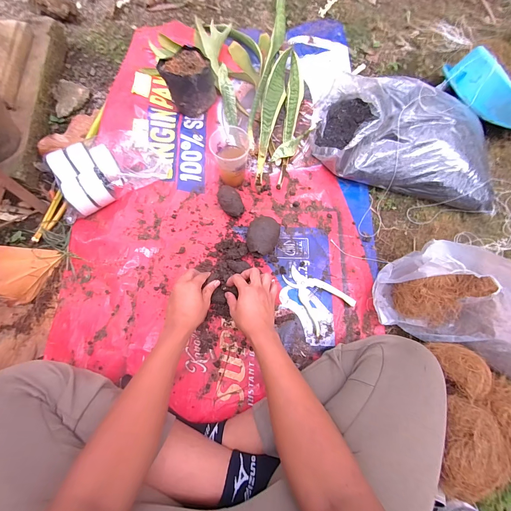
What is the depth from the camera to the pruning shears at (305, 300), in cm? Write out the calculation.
Opposite edges: (281, 276), (355, 304)
Real span parallel to the image plane ~ 17.4 cm
Span in the image = sqrt((355 - 281)**2 + (304 - 276)**2) = 79 px
Focal length ~ 270 px
Depth = focal length * real span / span in the image = 270 * 17.4 / 79 = 59.5 cm
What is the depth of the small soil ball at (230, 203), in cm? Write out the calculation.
Opposite edges: (222, 185), (238, 217)
Real span parallel to the image plane ~ 8.9 cm
Span in the image = sqrt((238 - 222)**2 + (217 - 185)**2) = 36 px
Depth = focal length * real span / span in the image = 270 * 8.9 / 36 = 66.8 cm
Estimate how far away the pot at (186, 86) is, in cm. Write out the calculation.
Opposite edges: (176, 52), (205, 112)
Real span parallel to the image plane ~ 19.0 cm
Span in the image = sqrt((205 - 176)**2 + (112 - 52)**2) = 67 px
Depth = focal length * real span / span in the image = 270 * 19.0 / 67 = 76.6 cm
